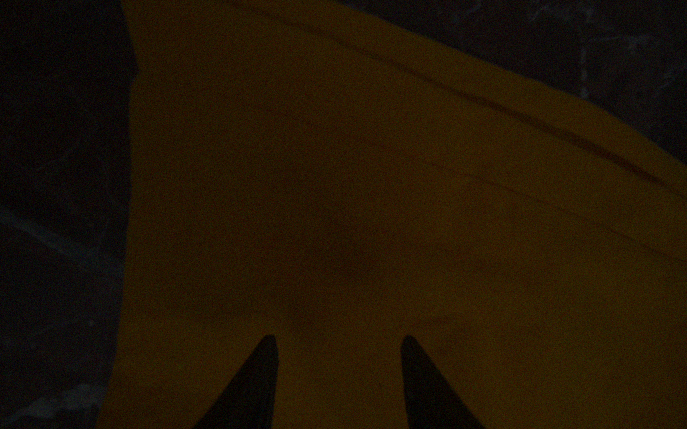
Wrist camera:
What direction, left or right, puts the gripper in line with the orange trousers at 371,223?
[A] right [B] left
[A]
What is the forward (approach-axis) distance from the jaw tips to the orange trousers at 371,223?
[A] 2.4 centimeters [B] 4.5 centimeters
[B]
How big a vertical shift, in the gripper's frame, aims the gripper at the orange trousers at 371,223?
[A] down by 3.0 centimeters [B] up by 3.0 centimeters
[B]
